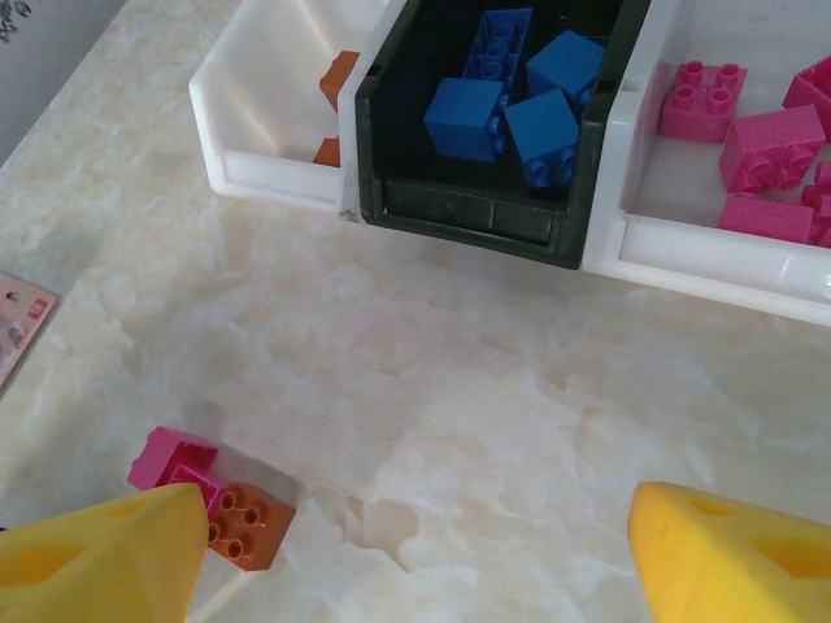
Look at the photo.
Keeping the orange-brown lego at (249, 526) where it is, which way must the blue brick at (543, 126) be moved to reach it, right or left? left
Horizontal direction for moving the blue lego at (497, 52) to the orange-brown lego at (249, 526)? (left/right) left
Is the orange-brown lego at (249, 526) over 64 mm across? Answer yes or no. no
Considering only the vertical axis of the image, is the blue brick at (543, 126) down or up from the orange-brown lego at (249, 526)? up
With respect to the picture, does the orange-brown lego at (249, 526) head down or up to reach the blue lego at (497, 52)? up
